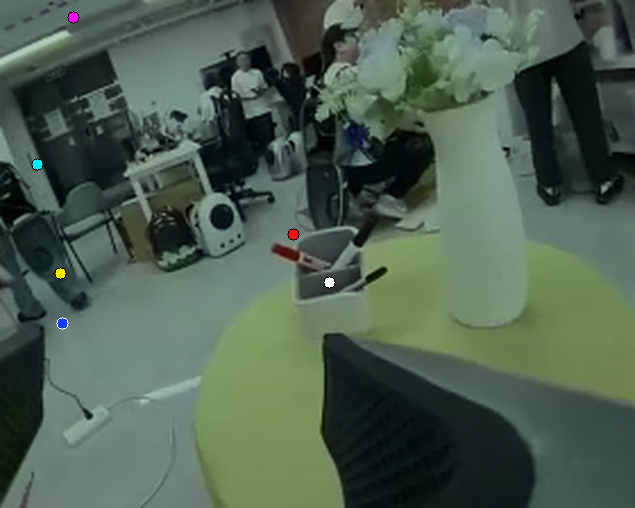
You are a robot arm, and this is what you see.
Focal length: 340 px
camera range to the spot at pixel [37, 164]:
10.7 feet
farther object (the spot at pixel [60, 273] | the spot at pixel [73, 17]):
The spot at pixel [73, 17]
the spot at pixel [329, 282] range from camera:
1.5 feet
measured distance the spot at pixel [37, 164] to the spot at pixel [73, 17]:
6.5 feet
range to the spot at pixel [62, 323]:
6.1 feet
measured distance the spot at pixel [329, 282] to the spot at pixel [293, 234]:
6.2 feet
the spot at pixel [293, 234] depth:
7.7 feet
